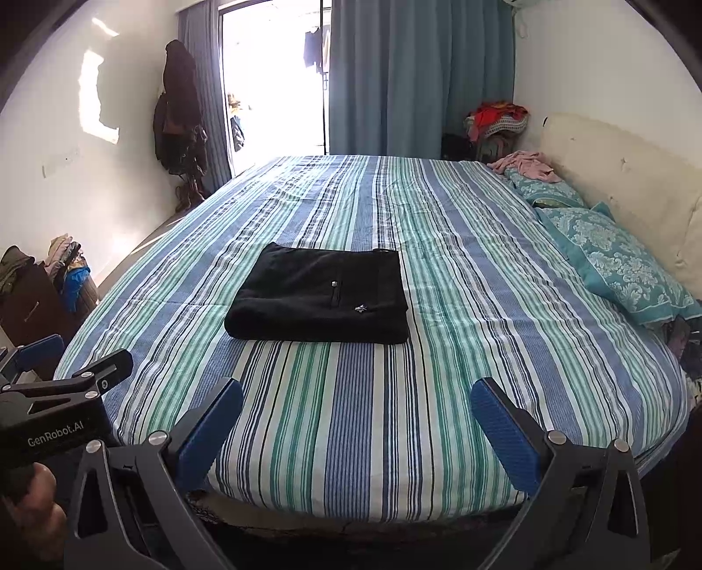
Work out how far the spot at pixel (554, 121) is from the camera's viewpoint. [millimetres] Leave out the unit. 1028
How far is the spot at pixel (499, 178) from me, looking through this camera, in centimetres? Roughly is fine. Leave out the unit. 124
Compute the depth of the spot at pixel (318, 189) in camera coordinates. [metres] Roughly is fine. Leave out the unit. 1.05
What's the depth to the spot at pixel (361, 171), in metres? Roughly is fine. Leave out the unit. 1.28
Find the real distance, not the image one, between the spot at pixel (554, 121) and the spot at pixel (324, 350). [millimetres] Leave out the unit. 1840
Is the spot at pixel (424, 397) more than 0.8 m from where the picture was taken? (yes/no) No
